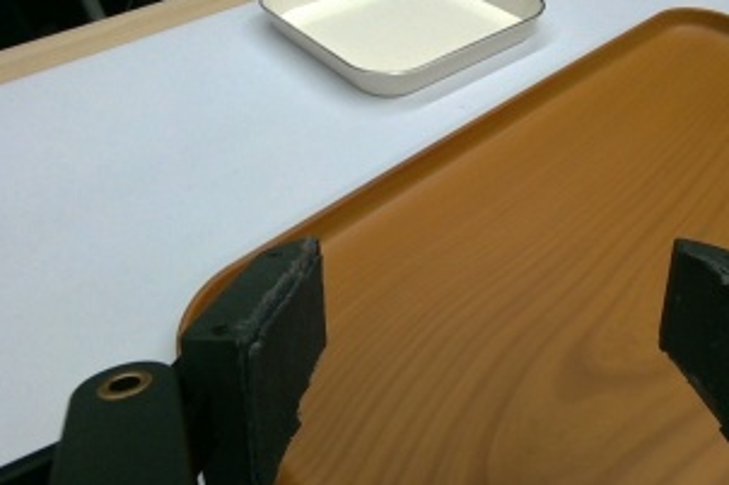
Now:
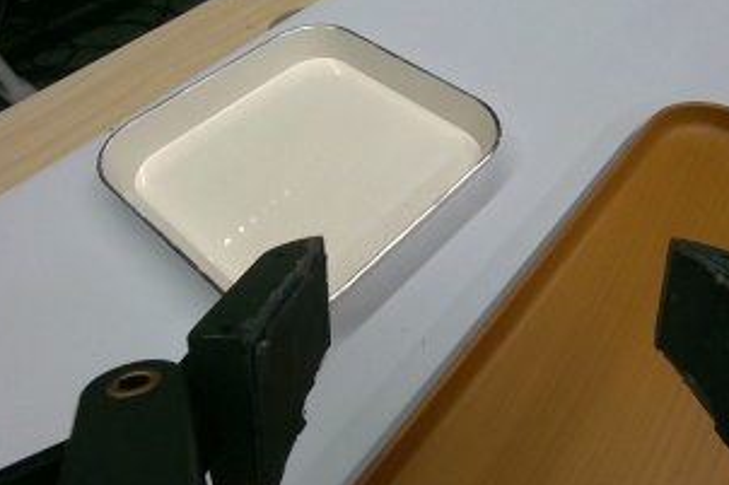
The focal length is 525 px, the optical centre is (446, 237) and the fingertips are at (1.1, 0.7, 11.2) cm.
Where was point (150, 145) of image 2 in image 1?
[294, 2]
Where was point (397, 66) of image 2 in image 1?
out of view
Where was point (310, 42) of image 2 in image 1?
out of view
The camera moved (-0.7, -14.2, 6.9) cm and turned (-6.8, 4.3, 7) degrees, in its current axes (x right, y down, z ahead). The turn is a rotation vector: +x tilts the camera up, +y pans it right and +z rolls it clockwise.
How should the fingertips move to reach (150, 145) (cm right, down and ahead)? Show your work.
In image 1: (294, 2)
Lens distortion: small
Corrected for the turn = (294, 2) rotated by (6.8, -4.3, -7) degrees = (205, -60)
Shift in y = -60 - 145 = -205 px
Pixels from centre = -60 - 237 = -297 px
Depth = (focal length * move down - pixels from centre * move ahead) / shift = (525 * (-14.2) - (-297) * 6.9) / (-205) = (-7455 - (-2049.3)) / (-205) = -5405.7 / (-205) = 26.4 cm
Right of the camera = (x - centre x) * depth / focal length = (150 - 446) * 26.4 / 525 = -14.9 cm
Down from the camera = (y - centre y) * depth / focal length = (145 - 237) * 26.4 / 525 = -4.6 cm
Offset = (right, down, depth) - fingertips = (-14.9, -4.6, 26.4) - (1.1, 0.7, 11.2) = (-16.0, -5.3, 15.2) cm
Between the fingers? no
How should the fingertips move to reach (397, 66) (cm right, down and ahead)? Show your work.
In image 1: out of view, so can't triangulate
Estimated depth ~ 28.4 cm
Right of the camera = (x - centre x) * depth / focal length = (397 - 446) * 28.4 / 525 = -2.7 cm
Down from the camera = (y - centre y) * depth / focal length = (66 - 237) * 28.4 / 525 = -9.3 cm
Offset = (right, down, depth) - fingertips = (-2.7, -9.3, 28.4) - (1.1, 0.7, 11.2) = (-3.8, -10.0, 17.2) cm
Between the fingers? no
